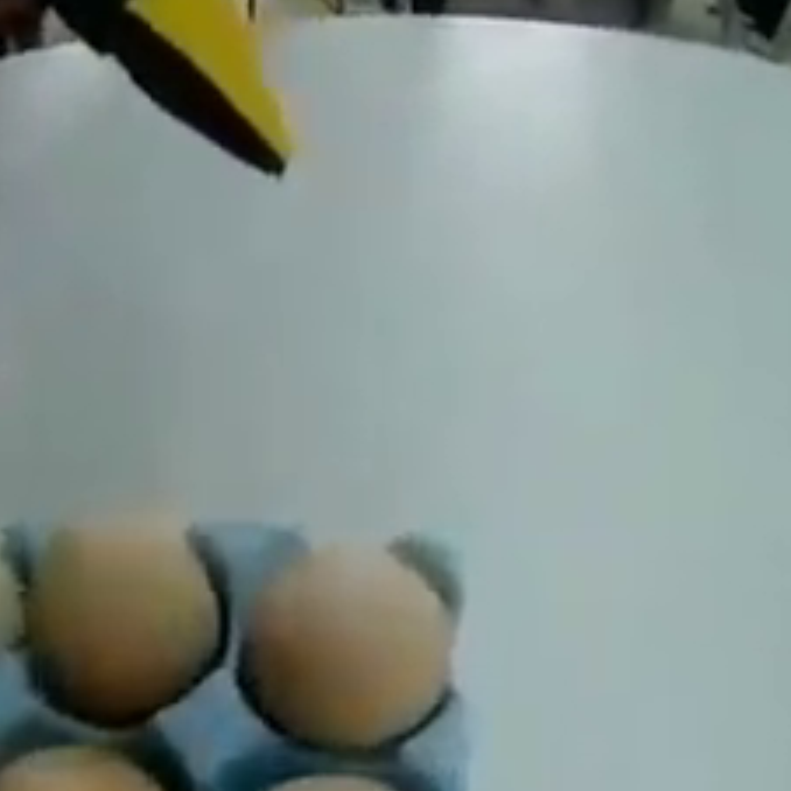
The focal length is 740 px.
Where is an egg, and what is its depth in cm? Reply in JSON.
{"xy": [344, 656], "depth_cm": 12.9}
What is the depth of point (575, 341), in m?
0.23
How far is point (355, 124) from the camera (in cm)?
32.5
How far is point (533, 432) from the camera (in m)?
0.21
